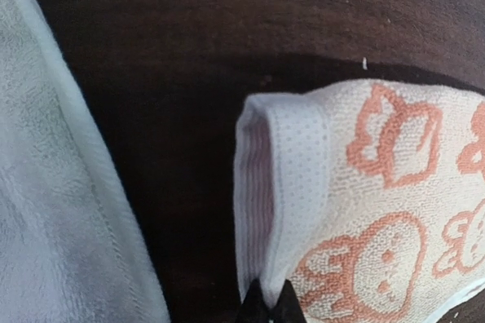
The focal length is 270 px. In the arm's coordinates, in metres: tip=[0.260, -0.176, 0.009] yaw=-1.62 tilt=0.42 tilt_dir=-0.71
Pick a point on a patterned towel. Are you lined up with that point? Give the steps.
Patterned towel: pixel (377, 192)
Going straight down, the gripper lands at: (267, 286)
Gap right in the picture ≈ 0.042 m
Gap up in the picture ≈ 0.036 m
Picture right, in the arm's axes = (cos(yaw), sin(yaw)) = (cos(-1.62), sin(-1.62)) = (-0.049, -0.999)
Picture up, in the arm's axes = (-sin(yaw), cos(yaw)) = (0.999, -0.049)
Move = gap right × picture right + gap up × picture up = 0.042 × (-0.049, -0.999) + 0.036 × (0.999, -0.049) = (0.034, -0.044) m
Target = tip + move = (0.260, -0.176) + (0.034, -0.044) = (0.294, -0.220) m
Length of the move = √(0.034² + (-0.044)²) = 0.056 m
Lined up (within 0.02 m)? 0.056 ≥ 0.02, so no
